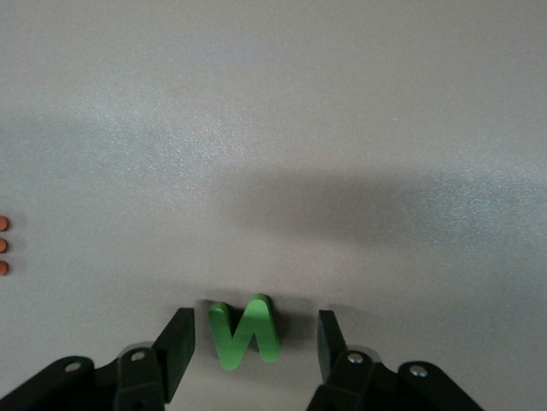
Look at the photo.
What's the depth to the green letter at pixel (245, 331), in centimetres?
15.8

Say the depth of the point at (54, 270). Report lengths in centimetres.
16.8

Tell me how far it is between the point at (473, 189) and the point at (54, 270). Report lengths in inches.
8.3

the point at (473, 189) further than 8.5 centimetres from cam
Yes.

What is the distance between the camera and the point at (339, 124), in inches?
6.0

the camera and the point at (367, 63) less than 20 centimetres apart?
Yes.

